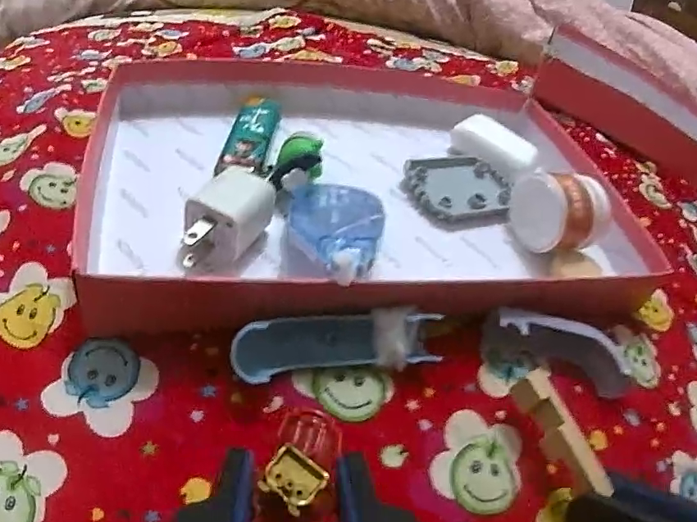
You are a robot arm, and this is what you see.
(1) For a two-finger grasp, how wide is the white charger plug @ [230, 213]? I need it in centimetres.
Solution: 3.0 centimetres
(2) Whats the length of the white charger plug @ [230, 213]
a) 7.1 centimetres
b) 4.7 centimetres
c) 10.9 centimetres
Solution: b
